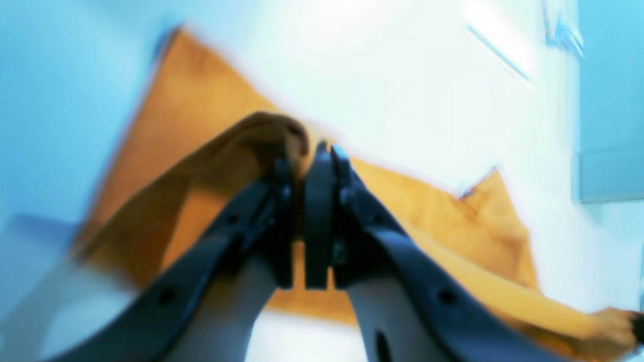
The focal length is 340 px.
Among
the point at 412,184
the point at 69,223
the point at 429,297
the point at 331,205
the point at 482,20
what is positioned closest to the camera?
the point at 429,297

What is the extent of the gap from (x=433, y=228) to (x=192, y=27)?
341 mm

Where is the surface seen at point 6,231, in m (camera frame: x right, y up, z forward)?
(-0.198, -0.032, 0.201)

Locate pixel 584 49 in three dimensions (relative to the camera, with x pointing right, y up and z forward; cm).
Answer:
(59.6, 29.8, 78.6)

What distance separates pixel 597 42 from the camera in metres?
0.772

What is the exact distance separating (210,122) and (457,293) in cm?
26.0

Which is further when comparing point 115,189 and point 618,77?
point 618,77

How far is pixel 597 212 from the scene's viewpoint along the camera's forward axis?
2.337 feet

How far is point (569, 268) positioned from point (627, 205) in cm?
36.4

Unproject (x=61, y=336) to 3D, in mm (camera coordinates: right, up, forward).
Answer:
(-168, -100, 207)

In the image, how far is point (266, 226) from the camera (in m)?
0.088

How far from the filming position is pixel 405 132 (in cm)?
41.8

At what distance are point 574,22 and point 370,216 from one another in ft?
3.259

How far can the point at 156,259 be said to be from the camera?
233mm

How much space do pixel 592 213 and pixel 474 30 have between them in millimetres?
457

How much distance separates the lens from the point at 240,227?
83 millimetres

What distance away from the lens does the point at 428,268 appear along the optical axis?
70mm

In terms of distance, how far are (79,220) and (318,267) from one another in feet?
0.673

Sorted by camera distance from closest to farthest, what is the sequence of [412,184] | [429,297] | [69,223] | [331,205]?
[429,297]
[331,205]
[69,223]
[412,184]

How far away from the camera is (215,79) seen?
0.292m

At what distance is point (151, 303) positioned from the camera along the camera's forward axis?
6.1 centimetres

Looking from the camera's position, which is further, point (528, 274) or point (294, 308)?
point (528, 274)

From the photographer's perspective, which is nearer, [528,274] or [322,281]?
[322,281]
